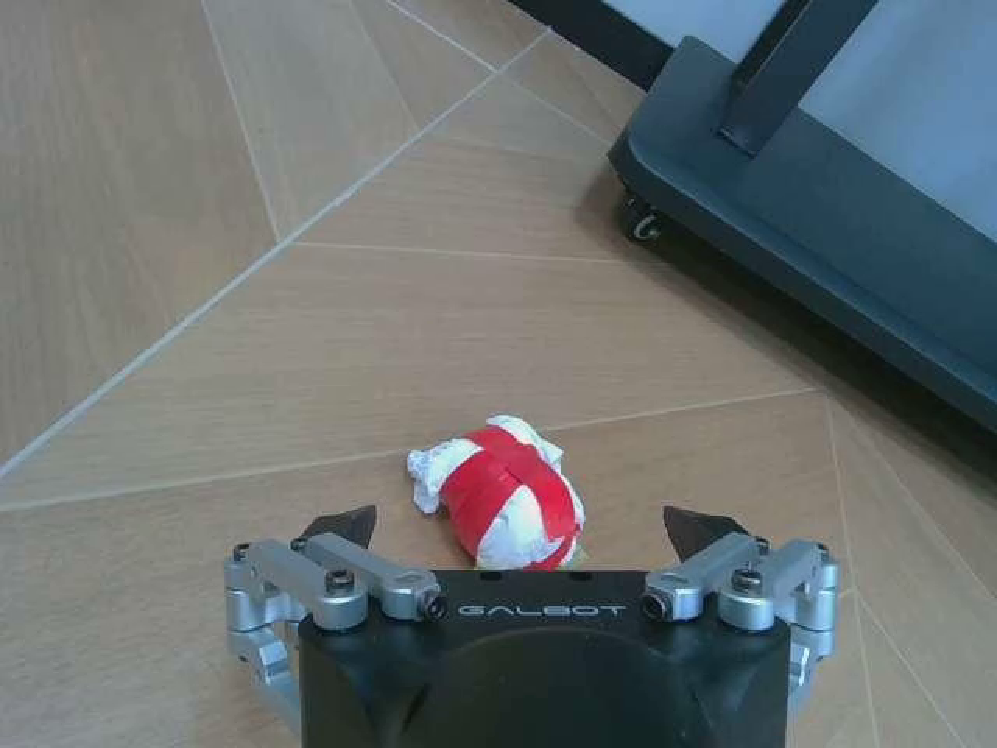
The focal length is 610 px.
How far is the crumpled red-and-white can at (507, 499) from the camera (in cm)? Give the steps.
Physical span ≈ 5.2 cm
Opposite edges: (450, 524), (565, 475)
Span in the image = √((565 − 450)² + (524 − 475)²) = 125 px
Depth = focal length × physical span / span in the image = 610 × 5.2 / 125 = 25.4 cm
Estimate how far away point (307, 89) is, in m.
0.438
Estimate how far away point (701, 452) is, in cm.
38.3
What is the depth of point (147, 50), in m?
0.383
